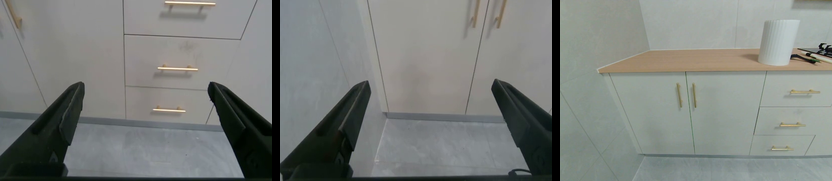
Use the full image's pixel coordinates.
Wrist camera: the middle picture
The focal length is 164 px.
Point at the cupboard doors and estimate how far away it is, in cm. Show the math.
Position in the image: (425, 50)
Opposite edges: (379, 57), (476, 57)
Size in pixels = 476 - 379 = 97 px
Physical size ≈ 37.3 cm
Depth = focal length · physical size / size in pixels = 164 · 37.3 / 97 = 63.1 cm
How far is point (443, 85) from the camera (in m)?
0.703
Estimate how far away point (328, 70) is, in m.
0.417
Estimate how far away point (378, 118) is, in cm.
77.5
